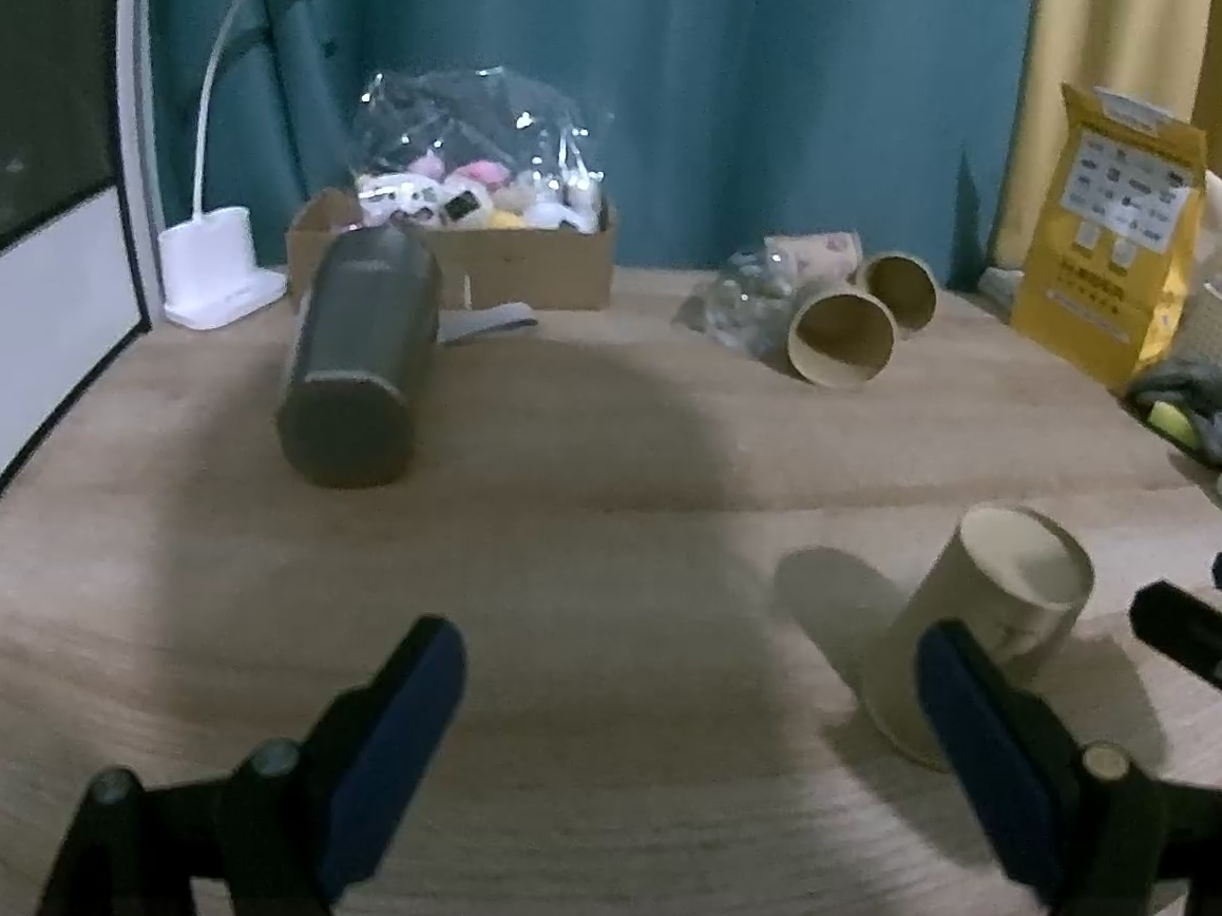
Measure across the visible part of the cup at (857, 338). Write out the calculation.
Real span ≈ 7.7 cm
Edges: (787, 338), (896, 338)
Span in the image = 896 - 787 = 109 px
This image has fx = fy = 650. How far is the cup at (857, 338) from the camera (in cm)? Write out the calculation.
Distance from the camera = focal length · real span / span in the image = 650 · 7.7 / 109 = 45.9 cm
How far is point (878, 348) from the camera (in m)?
0.436
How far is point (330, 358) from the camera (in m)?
0.261
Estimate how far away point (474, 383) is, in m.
0.387
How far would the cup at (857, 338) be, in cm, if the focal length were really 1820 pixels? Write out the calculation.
Distance from the camera = focal length · real span / span in the image = 1820 · 7.7 / 109 = 128.6 cm
